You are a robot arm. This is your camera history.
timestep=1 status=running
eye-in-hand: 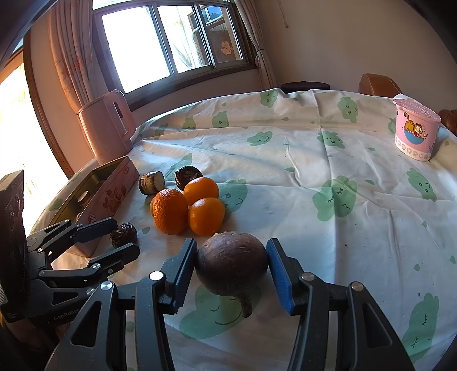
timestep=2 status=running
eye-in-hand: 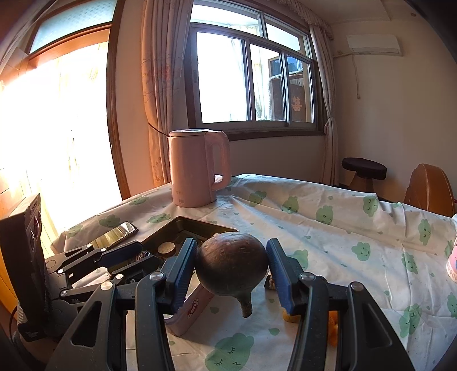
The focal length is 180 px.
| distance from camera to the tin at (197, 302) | 19 cm |
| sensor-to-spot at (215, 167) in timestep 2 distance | 52 cm |
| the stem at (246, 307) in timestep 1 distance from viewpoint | 10 cm |
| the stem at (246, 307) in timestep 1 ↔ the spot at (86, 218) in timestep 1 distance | 24 cm |
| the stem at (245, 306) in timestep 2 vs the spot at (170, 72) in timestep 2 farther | the spot at (170, 72) in timestep 2 |
